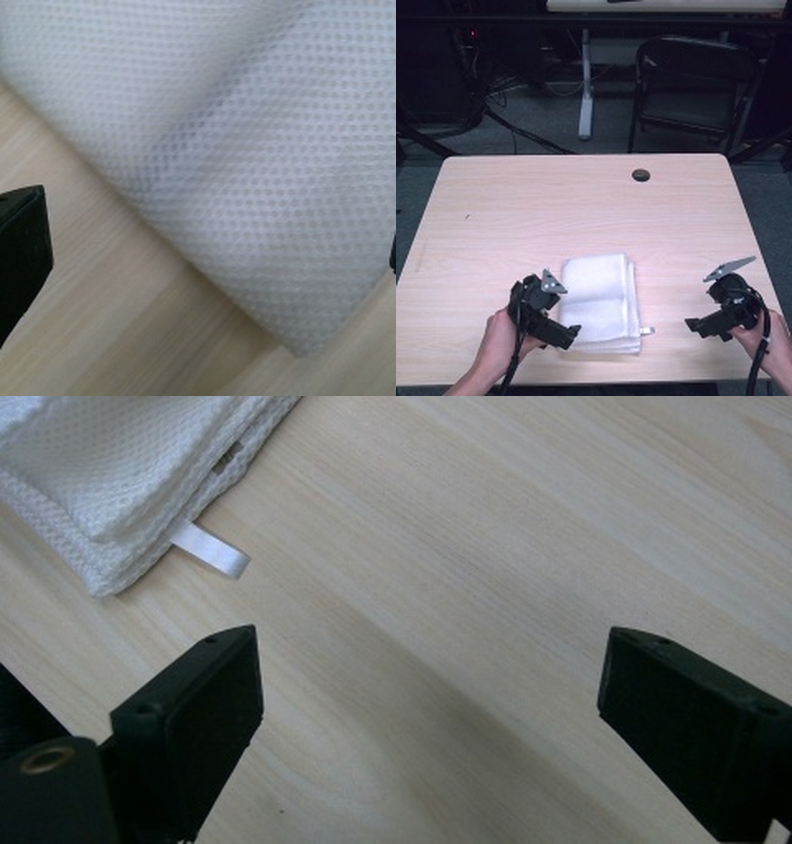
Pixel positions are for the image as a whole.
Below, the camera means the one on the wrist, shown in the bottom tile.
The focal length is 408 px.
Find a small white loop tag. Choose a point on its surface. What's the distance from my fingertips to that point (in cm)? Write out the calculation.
Where the fingertips would meet: pixel (427, 643), depth ≈ 11.2 cm
Small white loop tag: pixel (210, 551), depth ≈ 16.5 cm
Ahead = object depth - fingertip depth = 16.5 - 11.2 = 5.3 cm
Right of the fingertips ≈ -8.4 cm
Down from the fingertips ≈ -3.4 cm
Total distance = sqrt(ahead^2 + right^2 + down^2) = sqrt(5.3^2 + (-8.4)^2 + (-3.4)^2) = 10.5 cm
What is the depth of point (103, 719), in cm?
16.1
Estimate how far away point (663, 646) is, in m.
0.083
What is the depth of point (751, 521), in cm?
14.8
